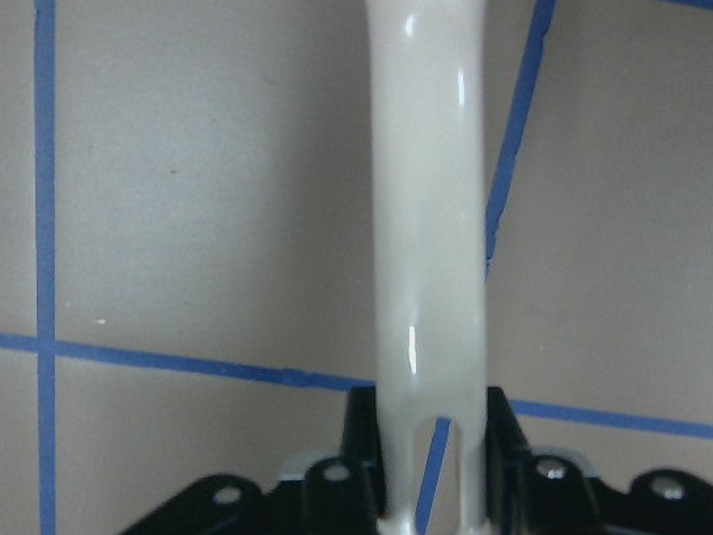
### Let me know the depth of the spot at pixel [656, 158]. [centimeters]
32.5 centimeters or so.

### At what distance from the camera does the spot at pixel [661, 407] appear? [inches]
About 14.6 inches from the camera.

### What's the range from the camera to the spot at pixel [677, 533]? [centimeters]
Roughly 9.7 centimeters.

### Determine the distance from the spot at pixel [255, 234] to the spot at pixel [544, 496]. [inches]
That's roughly 10.3 inches.

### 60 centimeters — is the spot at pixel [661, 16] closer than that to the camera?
yep

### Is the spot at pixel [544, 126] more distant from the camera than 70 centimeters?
nope

